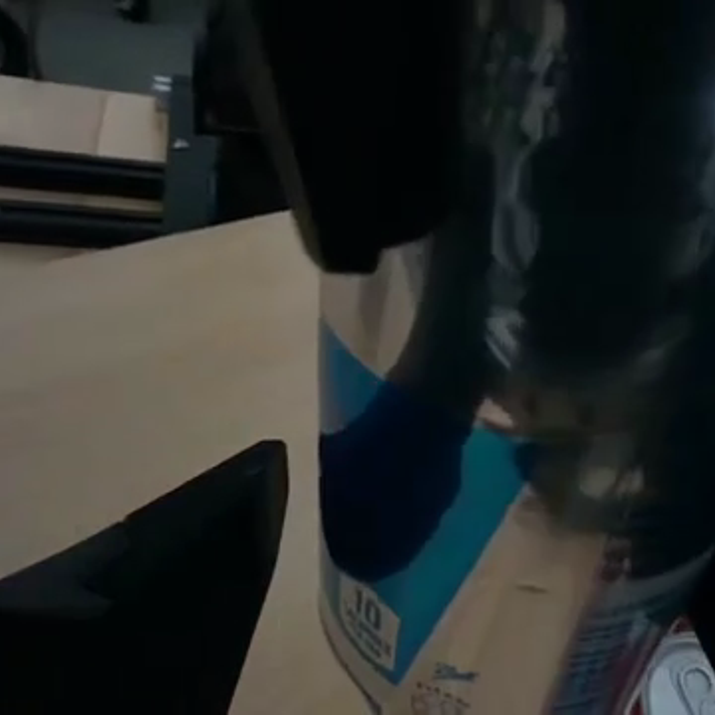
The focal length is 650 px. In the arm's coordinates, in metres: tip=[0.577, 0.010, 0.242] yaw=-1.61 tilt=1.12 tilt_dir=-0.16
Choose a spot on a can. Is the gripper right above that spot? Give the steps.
Can: at (680, 666)
Spot straight below the gripper: (376, 652)
Error right in the image: about 0.111 m
Error up in the image: about 0.013 m (measured in the arm's xy plane; from this camera angle, the point appears below the landing spot)
Image right, in the arm's axes = (cos(yaw), sin(yaw)) = (cos(-1.61), sin(-1.61)) = (-0.039, -0.999)
Image up, in the arm's axes = (-sin(yaw), cos(yaw)) = (0.999, -0.039)
Move = error right * image right + error up * image up = 0.111 * (-0.039, -0.999) + 0.013 * (0.999, -0.039) = (0.009, -0.111) m
Target = tip + move = (0.577, 0.010) + (0.009, -0.111) = (0.586, -0.101) m
Distance to move = sqrt(0.009^2 + (-0.111)^2) = 0.111 m
Lined up (within 0.02 m)? 0.111 >= 0.02, so no
